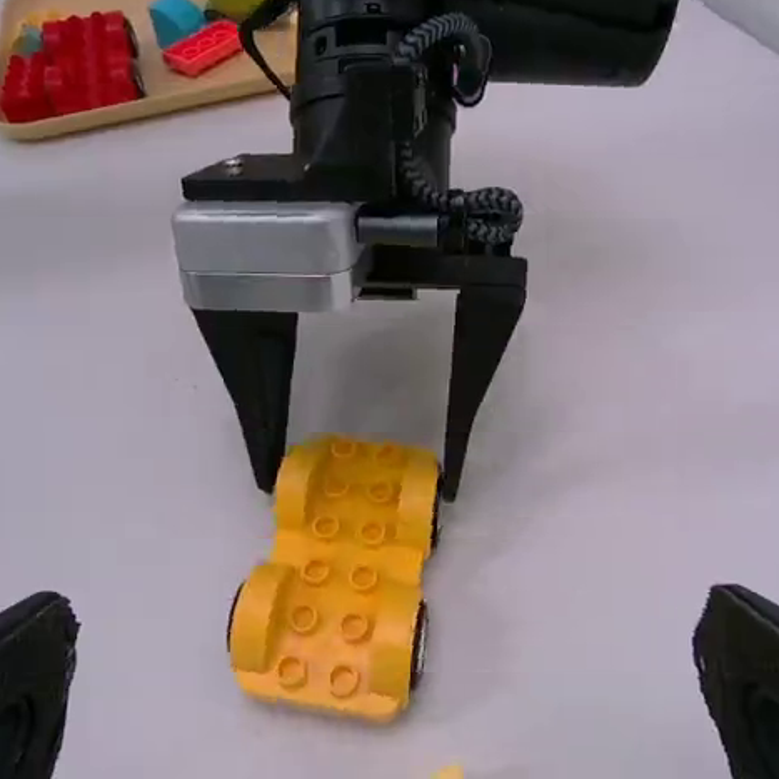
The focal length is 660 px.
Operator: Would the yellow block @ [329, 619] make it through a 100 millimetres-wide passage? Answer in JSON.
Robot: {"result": true}
